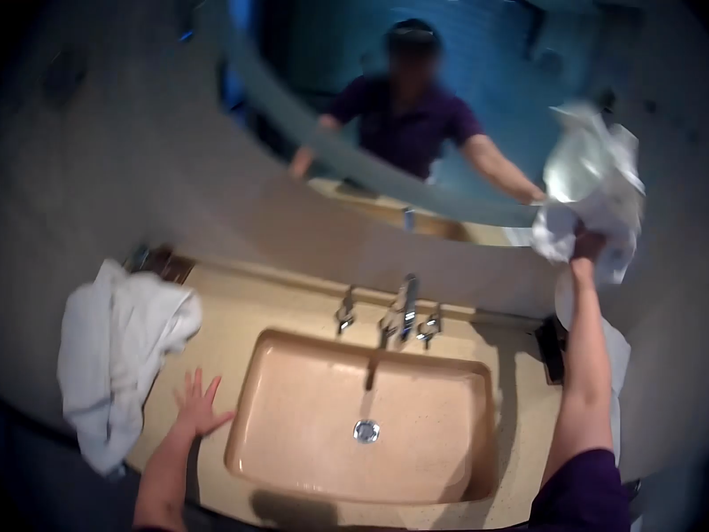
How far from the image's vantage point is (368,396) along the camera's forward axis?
2.043 ft

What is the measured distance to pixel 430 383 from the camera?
0.661 metres

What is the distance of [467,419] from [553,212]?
54.7 cm

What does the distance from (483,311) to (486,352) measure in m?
0.108

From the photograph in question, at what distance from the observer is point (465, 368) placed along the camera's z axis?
68.7cm

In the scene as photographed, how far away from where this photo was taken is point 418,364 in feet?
2.284

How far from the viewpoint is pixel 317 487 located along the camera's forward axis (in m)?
0.442

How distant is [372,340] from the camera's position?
24.00 inches

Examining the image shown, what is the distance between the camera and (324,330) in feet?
1.985

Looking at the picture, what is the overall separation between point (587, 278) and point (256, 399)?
0.714 m

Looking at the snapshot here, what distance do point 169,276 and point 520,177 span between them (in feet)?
3.034

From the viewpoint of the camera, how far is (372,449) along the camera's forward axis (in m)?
0.540

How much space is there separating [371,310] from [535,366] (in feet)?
1.599

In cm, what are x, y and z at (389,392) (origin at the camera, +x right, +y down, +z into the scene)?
(8.7, 32.0, 63.4)

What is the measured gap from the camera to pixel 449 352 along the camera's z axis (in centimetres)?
60.6

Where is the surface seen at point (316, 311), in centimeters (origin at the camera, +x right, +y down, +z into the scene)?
(-8.8, 10.6, 62.1)

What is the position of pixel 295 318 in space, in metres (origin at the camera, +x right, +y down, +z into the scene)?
(-0.136, 0.120, 0.612)
